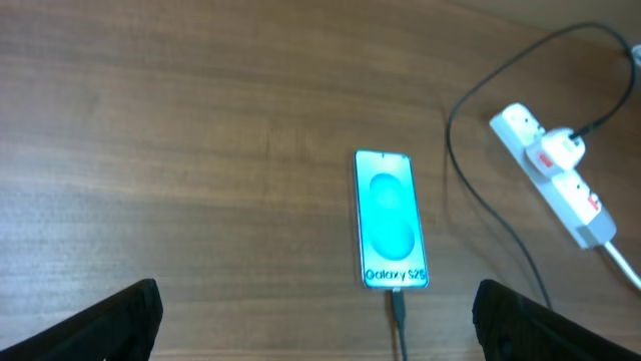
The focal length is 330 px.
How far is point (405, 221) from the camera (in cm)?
34.4
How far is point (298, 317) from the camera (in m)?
0.283
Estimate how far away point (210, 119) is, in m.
0.332
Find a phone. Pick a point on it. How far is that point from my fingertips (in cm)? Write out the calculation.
Where the fingertips would meet: at (317, 296), depth ≈ 9.5 cm
Phone: at (391, 234), depth ≈ 33.4 cm
Forward = object depth − fingertip depth = 33.4 − 9.5 = 23.9 cm
Right of the fingertips ≈ 7.3 cm
Down from the fingertips ≈ 2.0 cm
Straight-line distance = √(forward² + right² + down²) = √(23.9² + 7.3² + 2.0²) = 25.1 cm
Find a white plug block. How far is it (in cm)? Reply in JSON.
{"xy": [568, 195], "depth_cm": 41.2}
